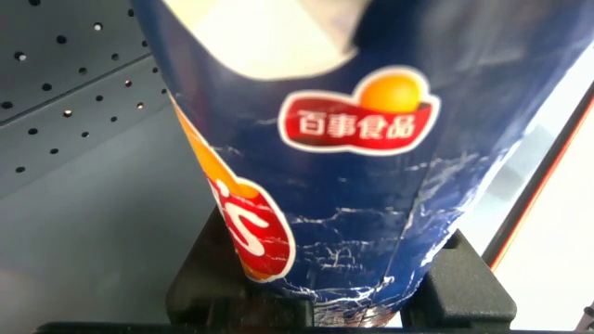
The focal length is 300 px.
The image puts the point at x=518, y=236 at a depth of 248 mm.
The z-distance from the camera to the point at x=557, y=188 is 280 mm.
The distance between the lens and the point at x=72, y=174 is 239 mm.
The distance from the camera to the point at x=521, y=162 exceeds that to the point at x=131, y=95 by 40 mm.
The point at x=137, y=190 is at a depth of 236 mm.
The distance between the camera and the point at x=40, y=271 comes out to 201 mm.
